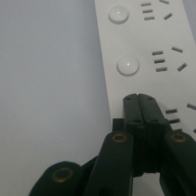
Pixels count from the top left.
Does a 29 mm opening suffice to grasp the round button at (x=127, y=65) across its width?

yes

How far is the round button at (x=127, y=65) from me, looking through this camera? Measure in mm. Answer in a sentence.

Seen from the camera, the round button at (x=127, y=65) lies at a depth of 118 mm.

